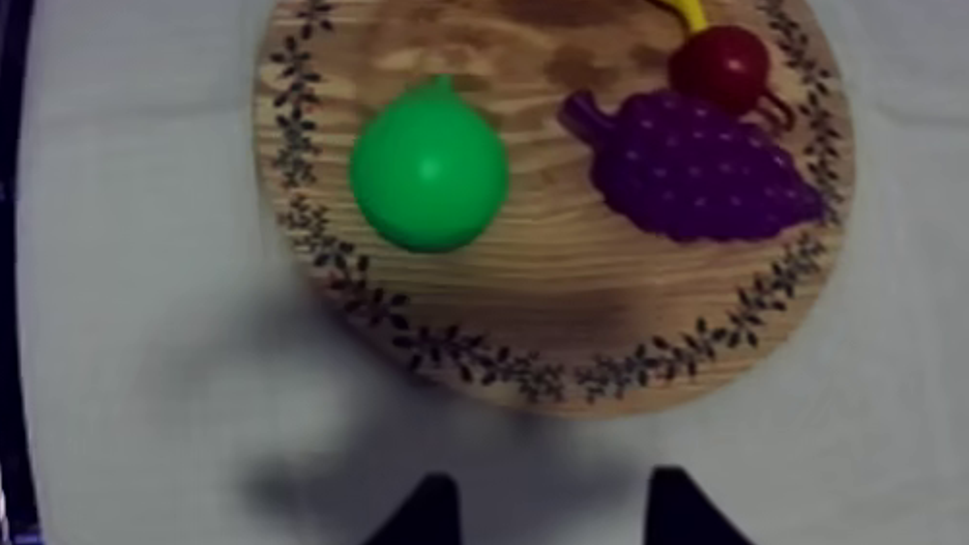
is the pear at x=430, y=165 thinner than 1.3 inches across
no
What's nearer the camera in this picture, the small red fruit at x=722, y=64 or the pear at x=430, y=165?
the pear
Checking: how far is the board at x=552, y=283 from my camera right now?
33.6 centimetres
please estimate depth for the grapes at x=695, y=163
31.0 centimetres
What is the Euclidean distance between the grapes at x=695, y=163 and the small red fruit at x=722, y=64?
5.8 centimetres
